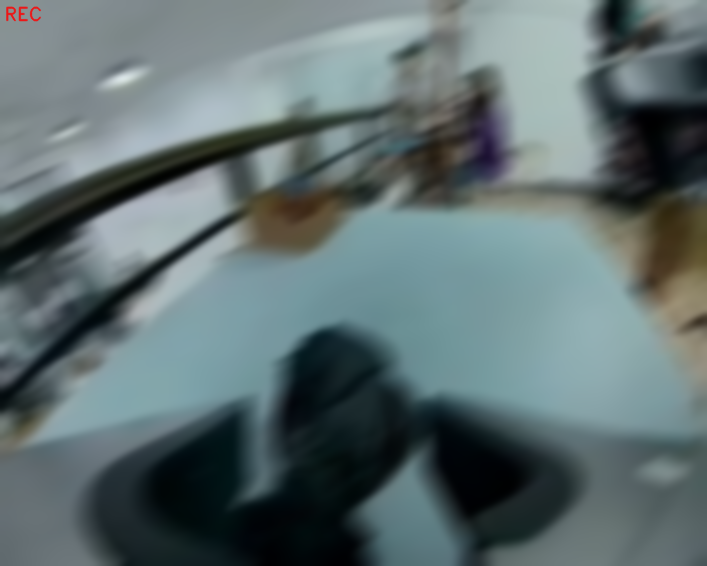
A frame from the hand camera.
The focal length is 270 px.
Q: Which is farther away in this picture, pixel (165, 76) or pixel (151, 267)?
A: Pixel (165, 76)
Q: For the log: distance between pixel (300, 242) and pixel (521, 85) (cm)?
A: 381.9 cm
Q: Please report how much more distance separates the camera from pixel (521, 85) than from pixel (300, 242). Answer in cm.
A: 203.2 cm
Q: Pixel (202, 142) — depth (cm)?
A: 58.3 cm
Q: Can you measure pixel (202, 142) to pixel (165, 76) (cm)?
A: 505.8 cm
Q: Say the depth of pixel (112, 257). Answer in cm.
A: 575.1 cm
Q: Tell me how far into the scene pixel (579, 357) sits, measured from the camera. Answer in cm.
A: 26.5 cm
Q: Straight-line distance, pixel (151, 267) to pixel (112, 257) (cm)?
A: 796.9 cm
